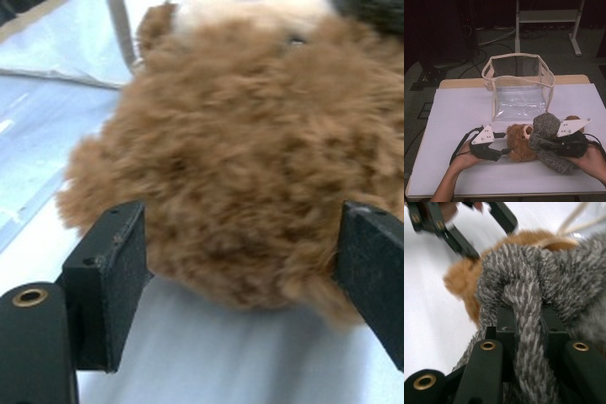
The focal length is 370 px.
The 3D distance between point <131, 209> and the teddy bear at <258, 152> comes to 35mm.
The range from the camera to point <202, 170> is 97mm.
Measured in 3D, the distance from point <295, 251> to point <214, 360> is 86mm.
